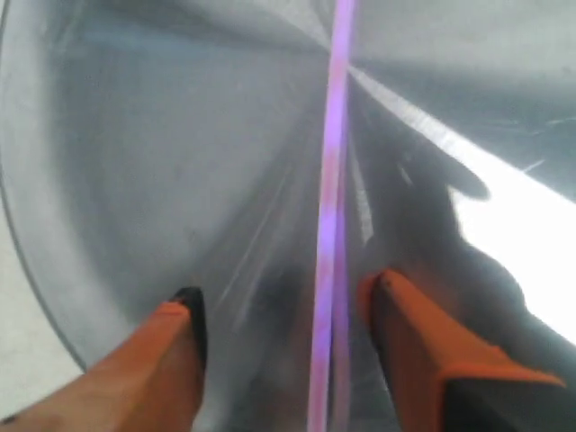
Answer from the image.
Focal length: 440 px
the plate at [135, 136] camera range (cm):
16.6
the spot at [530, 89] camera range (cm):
12.3
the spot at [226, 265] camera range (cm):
15.1
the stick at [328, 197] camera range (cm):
14.0
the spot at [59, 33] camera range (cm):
17.9
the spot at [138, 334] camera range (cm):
8.7
